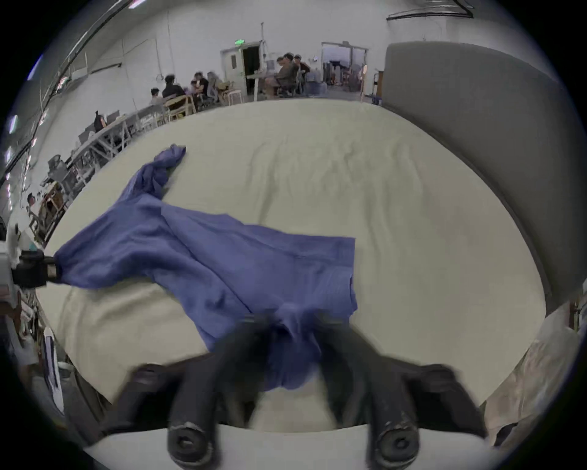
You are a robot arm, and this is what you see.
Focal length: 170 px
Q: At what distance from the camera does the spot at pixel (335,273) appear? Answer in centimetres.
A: 17.0 centimetres
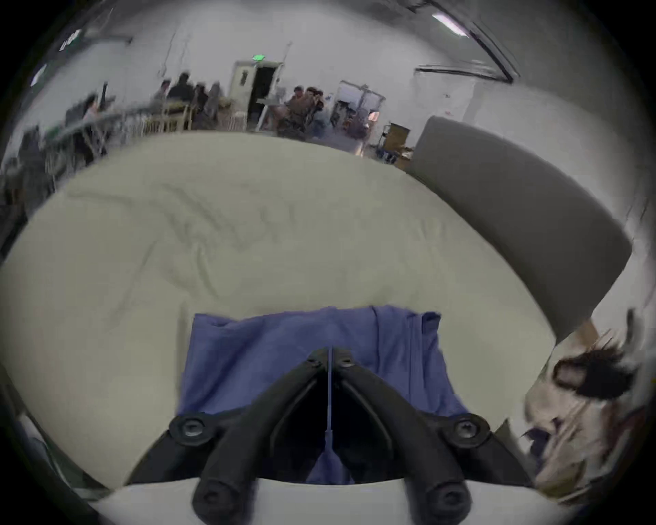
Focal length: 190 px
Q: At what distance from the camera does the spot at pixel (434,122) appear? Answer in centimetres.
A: 97.9 centimetres
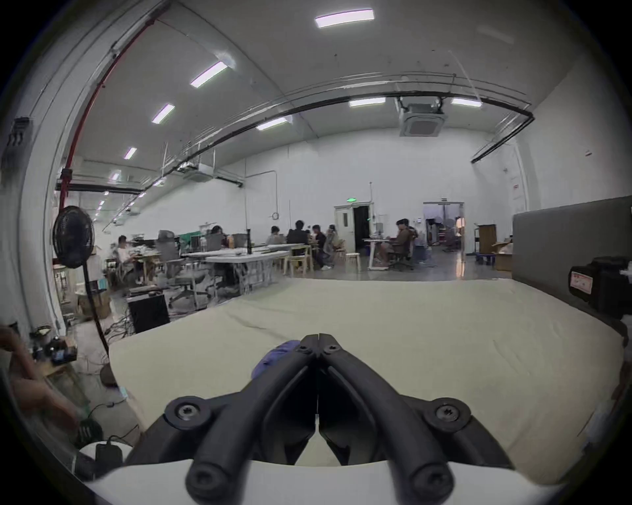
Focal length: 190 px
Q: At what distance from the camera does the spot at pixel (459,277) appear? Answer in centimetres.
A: 312.3 centimetres
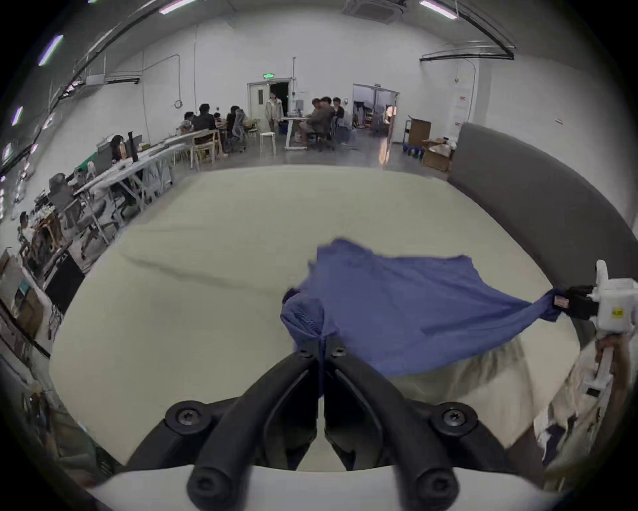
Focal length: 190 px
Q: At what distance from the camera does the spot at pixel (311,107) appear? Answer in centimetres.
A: 503.5 centimetres
